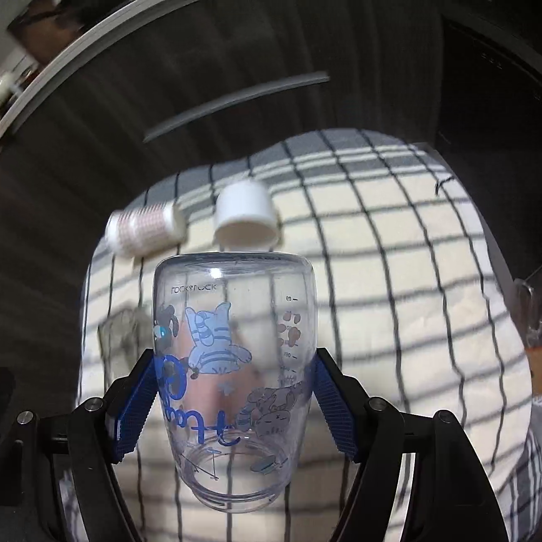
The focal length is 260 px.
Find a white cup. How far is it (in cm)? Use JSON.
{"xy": [246, 217], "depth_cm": 23.5}
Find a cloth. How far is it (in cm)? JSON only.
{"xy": [415, 319], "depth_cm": 20.2}
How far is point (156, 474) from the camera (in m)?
0.227
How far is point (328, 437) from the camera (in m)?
0.192
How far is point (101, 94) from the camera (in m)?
0.497
